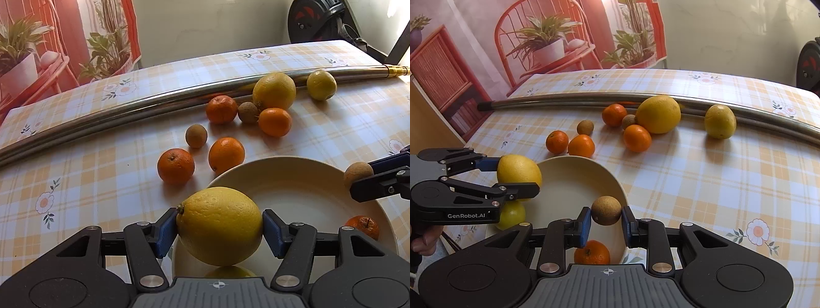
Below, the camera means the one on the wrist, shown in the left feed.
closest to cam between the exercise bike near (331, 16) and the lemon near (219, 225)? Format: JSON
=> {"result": "lemon"}
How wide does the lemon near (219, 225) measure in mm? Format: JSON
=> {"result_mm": 50}
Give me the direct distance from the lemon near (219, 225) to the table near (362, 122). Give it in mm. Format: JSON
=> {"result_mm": 298}
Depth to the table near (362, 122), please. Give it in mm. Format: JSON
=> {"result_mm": 301}
